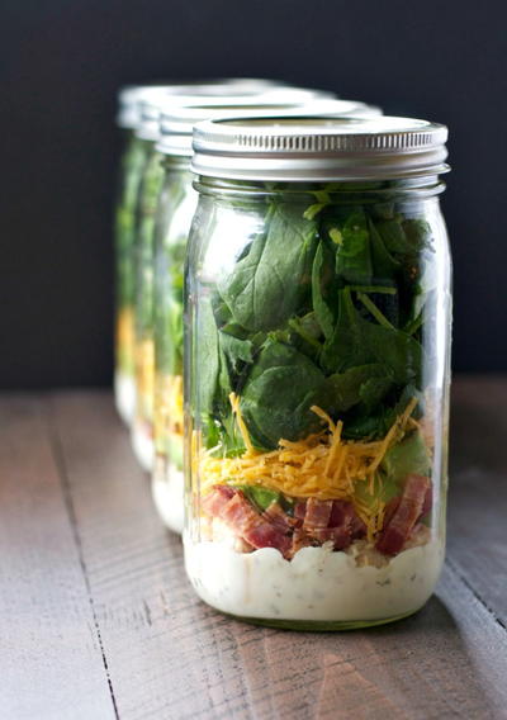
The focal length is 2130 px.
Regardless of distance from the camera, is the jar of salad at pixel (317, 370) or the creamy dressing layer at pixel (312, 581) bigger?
jar of salad
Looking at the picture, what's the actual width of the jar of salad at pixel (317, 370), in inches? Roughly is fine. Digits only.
4
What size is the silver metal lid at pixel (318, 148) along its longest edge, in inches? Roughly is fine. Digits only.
3
